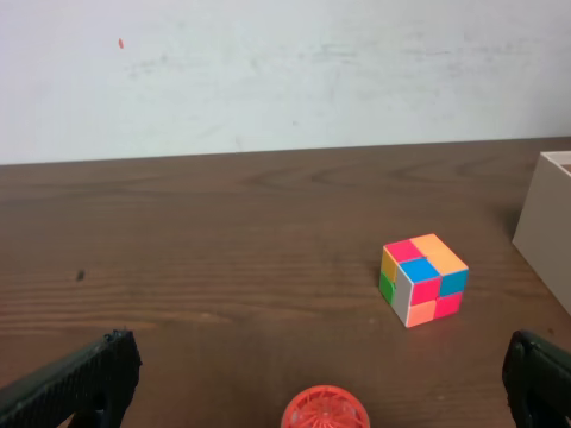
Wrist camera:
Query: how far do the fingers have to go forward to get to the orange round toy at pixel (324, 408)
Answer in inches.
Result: Estimated 3 in.
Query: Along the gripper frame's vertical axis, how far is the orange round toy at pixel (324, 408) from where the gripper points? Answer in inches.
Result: For the arm to point straight at the orange round toy at pixel (324, 408), its up/down shift in the gripper's own frame is 5 in down.
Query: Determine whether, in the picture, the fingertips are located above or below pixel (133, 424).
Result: The fingertips appear above pixel (133, 424) in the picture.
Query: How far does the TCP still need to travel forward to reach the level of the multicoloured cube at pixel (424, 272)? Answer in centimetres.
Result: About 17 cm, forward only.
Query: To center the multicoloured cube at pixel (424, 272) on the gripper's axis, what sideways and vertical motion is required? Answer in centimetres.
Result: The gripper should go 8 cm right and 10 cm down.
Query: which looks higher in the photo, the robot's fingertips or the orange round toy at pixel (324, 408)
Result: In the photo, the robot's fingertips appear higher than the orange round toy at pixel (324, 408).
